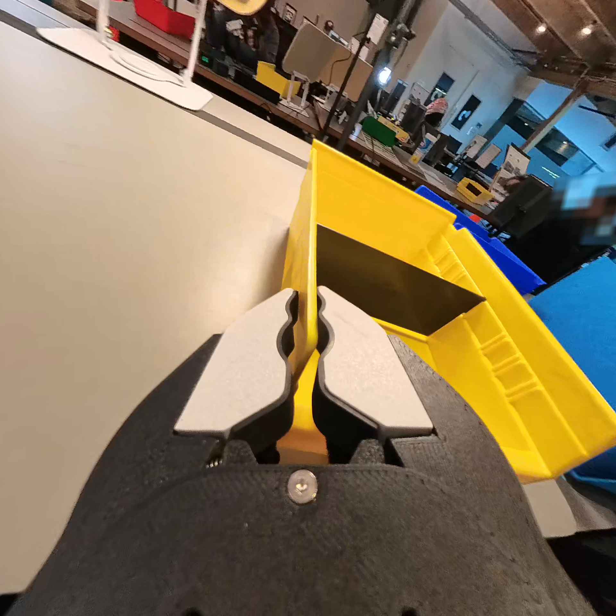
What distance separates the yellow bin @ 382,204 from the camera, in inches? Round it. 13 in
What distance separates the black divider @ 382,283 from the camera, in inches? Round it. 10 in
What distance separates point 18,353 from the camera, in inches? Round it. 5 in
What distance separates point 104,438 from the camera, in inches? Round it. 5 in
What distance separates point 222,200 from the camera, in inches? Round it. 13 in
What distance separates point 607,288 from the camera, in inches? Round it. 20 in
